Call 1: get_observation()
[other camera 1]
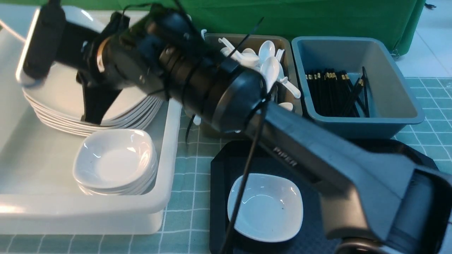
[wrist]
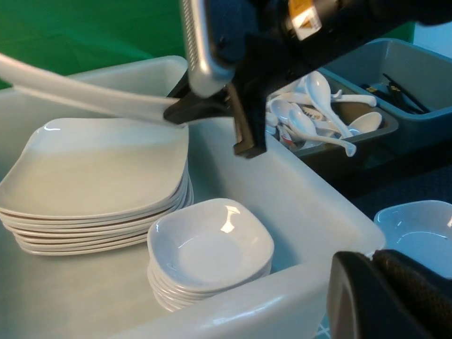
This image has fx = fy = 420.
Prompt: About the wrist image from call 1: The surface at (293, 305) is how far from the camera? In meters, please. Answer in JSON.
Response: {"result_m": 0.331}

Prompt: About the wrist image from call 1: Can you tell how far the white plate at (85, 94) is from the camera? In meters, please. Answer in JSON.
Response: {"result_m": 0.377}

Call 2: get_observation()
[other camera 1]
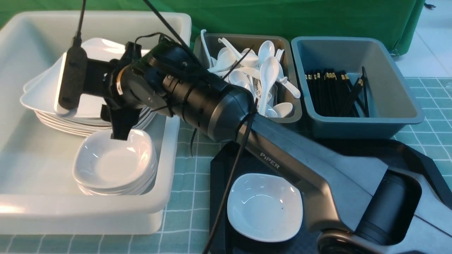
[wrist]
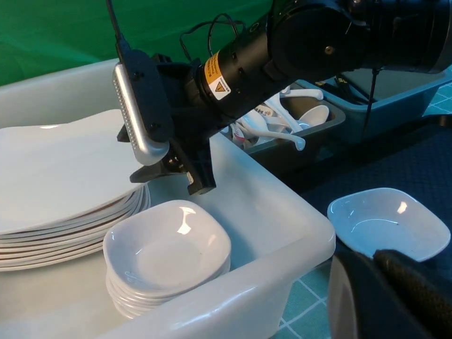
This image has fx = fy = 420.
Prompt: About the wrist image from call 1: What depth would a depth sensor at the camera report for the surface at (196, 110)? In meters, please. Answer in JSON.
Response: {"result_m": 0.378}

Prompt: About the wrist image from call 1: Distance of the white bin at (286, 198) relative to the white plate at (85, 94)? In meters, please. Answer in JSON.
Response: {"result_m": 0.237}

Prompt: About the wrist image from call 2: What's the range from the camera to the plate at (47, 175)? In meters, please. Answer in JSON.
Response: {"result_m": 0.573}

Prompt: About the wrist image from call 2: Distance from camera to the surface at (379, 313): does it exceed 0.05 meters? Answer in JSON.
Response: {"result": true}

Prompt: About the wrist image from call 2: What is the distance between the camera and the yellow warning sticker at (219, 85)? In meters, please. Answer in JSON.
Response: {"result_m": 0.364}

